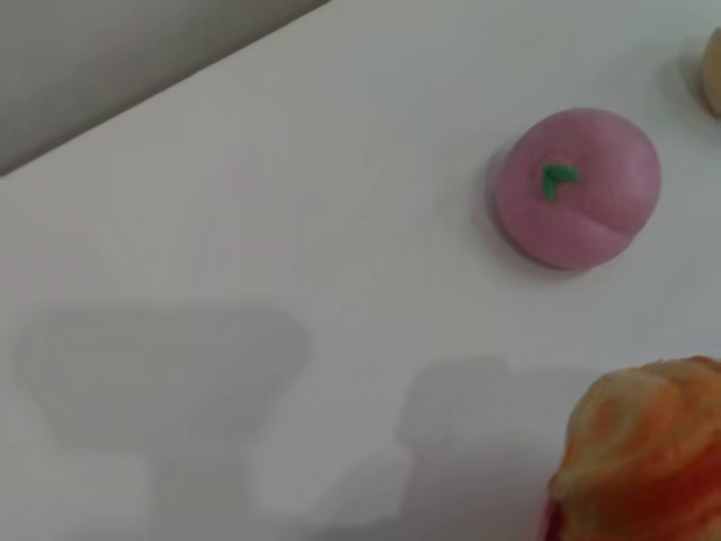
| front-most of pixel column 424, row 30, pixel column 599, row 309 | pixel column 599, row 309 |
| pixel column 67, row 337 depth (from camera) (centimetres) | 25.2 |
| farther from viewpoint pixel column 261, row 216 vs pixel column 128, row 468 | pixel column 261, row 216 |
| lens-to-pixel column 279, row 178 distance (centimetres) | 29.6 |
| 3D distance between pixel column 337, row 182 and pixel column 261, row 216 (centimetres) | 3.7 |
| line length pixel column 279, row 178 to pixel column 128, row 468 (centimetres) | 13.1 |
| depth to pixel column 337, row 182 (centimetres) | 29.9 |
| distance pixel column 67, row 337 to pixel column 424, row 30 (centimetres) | 22.2 |
